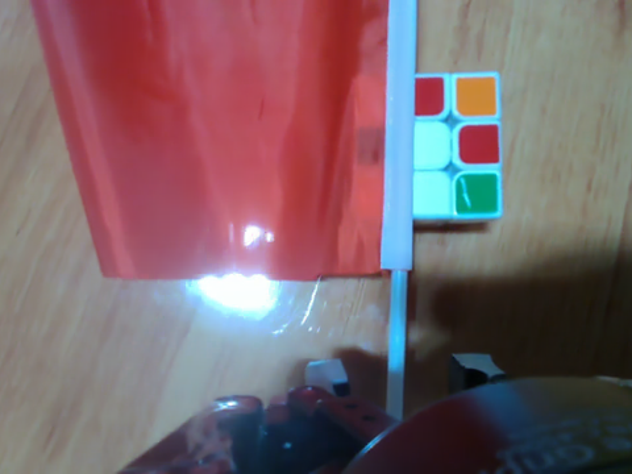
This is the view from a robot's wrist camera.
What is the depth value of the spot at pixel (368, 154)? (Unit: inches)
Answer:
8.8 inches.
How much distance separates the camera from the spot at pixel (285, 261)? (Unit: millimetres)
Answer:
275 millimetres.
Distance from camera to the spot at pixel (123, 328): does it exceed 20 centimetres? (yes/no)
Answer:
Yes.
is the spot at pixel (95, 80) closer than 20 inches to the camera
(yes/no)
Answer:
Yes.
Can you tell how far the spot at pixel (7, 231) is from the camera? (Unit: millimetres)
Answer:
280 millimetres.
